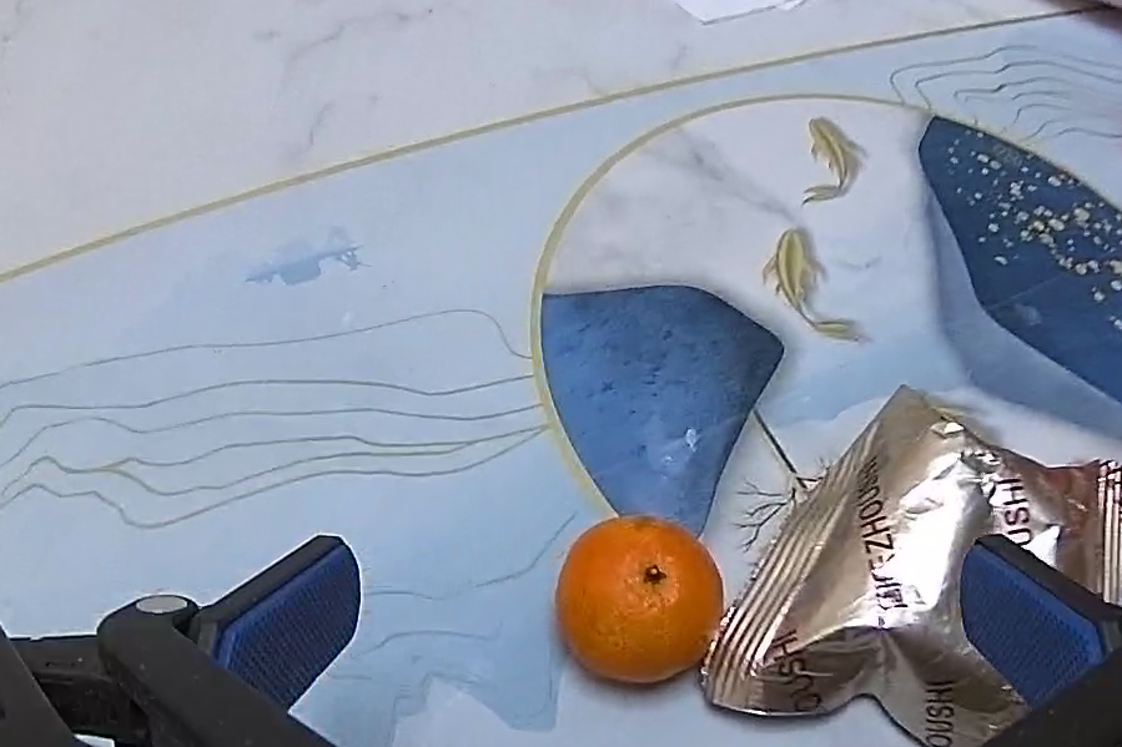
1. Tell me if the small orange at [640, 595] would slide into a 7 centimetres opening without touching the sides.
Yes.
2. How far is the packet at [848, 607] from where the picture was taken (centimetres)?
19.6
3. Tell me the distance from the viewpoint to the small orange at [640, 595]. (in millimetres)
190
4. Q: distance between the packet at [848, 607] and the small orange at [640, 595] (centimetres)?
4.6
